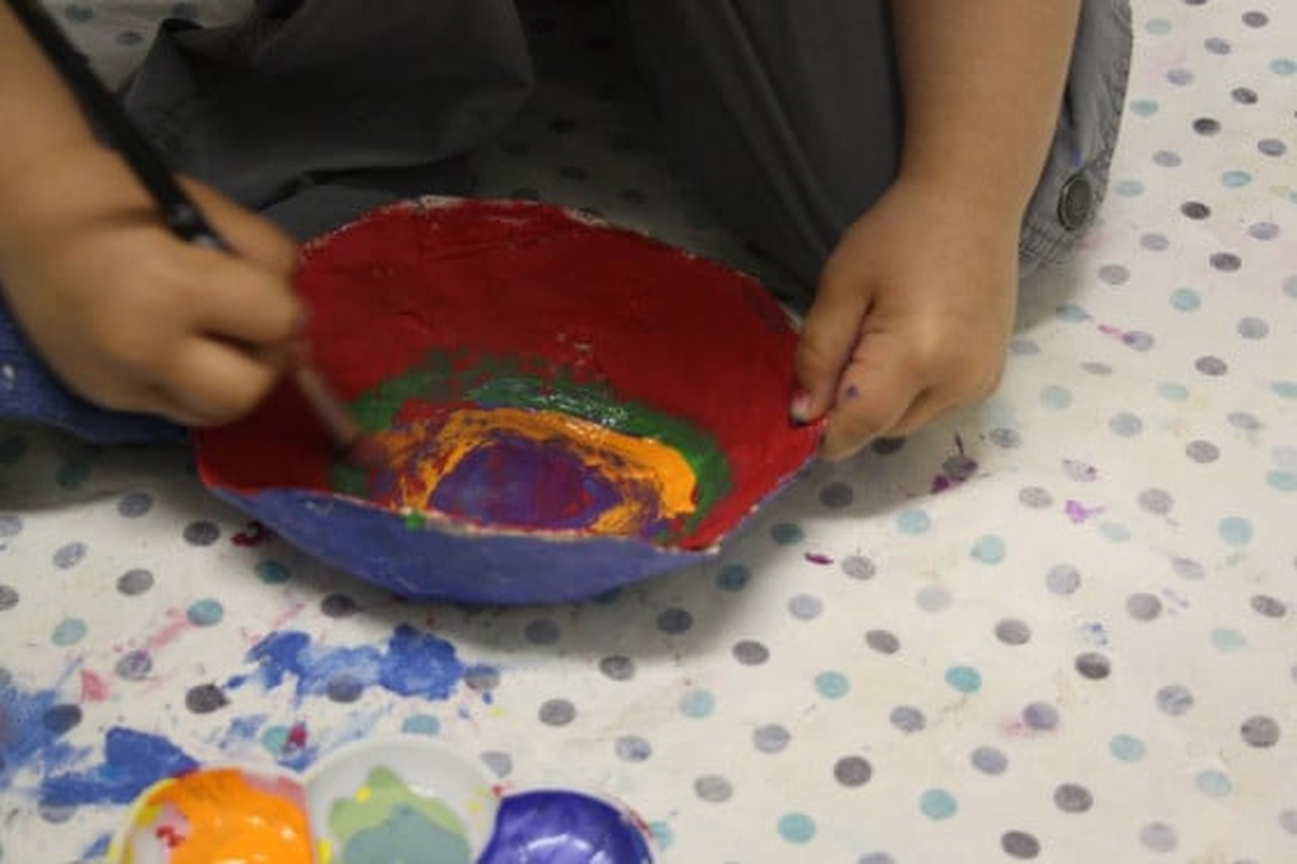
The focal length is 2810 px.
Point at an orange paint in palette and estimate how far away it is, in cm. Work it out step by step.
Position in the image: (221, 821)
Edge pixels: (135, 825), (304, 818)
Apparent size = √((304 − 135)² + (825 − 818)²) = 169 px
Actual size ≈ 4.8 cm
Depth = focal length × actual size ÷ apparent size = 2810 × 4.8 ÷ 169 = 79.8 cm
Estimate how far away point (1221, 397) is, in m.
0.939
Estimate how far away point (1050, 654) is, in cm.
86.0
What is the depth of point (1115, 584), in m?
0.879
